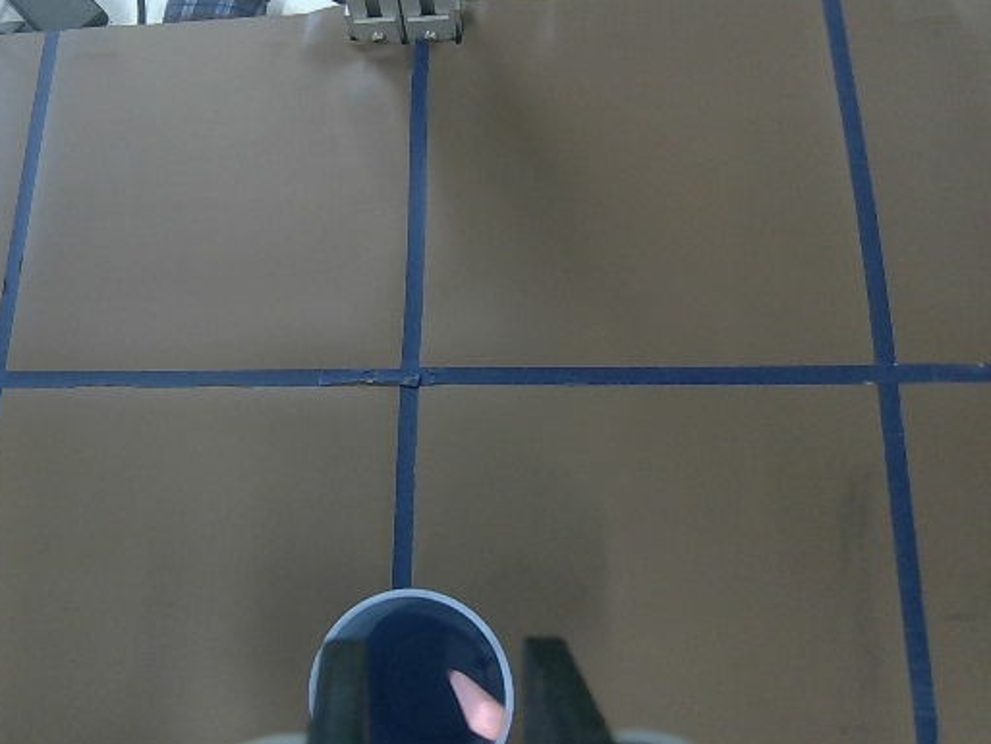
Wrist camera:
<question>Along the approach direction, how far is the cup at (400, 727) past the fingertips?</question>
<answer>10.1 inches.</answer>
